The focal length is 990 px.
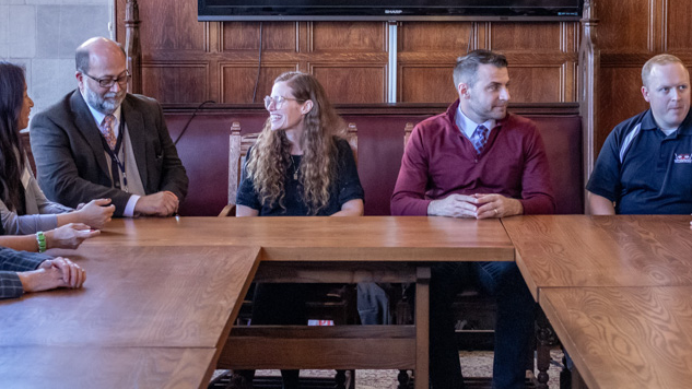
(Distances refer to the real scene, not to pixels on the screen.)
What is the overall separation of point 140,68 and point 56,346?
3.76 meters

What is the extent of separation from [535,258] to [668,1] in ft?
10.5

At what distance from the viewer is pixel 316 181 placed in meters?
3.69

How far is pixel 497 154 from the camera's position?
379 cm

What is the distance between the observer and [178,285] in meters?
2.41

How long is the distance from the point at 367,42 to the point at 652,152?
2086 millimetres

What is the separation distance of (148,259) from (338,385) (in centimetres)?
103

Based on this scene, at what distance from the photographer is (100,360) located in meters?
1.81

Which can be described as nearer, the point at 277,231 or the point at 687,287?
the point at 687,287

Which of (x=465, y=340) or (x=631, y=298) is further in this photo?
(x=465, y=340)

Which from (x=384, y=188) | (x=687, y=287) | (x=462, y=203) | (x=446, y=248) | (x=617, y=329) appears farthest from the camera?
(x=384, y=188)

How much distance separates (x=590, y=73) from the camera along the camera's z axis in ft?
16.8

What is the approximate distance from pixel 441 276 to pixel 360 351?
538 millimetres

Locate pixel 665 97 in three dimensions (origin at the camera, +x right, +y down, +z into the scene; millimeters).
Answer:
(1225, -370, 3742)

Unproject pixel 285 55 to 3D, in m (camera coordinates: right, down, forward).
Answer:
(-0.33, -0.77, 5.50)

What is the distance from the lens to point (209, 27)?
217 inches

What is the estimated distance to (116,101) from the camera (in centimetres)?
393

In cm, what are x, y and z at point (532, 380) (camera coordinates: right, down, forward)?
(67, 66, 355)

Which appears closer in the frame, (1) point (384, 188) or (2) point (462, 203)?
(2) point (462, 203)

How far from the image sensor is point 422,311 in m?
3.04

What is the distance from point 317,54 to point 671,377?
4022 millimetres

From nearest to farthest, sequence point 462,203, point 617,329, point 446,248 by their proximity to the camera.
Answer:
point 617,329, point 446,248, point 462,203

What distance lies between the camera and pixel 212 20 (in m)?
5.46
